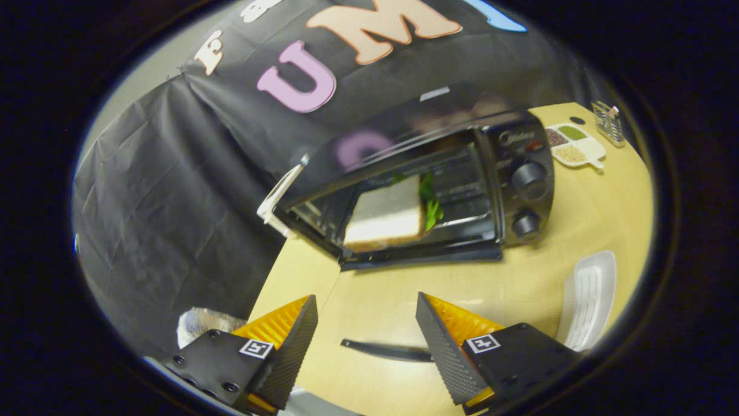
If I'm looking through this camera, how far away is the wooden table at (521, 290), in centimetres? Format: JSON
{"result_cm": 17.6}

Nearer to camera: the thin dark strip at (387, 350), or the point at (474, 124)? Format: JSON
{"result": "point at (474, 124)"}

Kindly provide the distance between the wooden table at (521, 290) and the thin dark strip at (387, 350). (Unit: centimetres) Format: JSON
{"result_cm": 20.8}

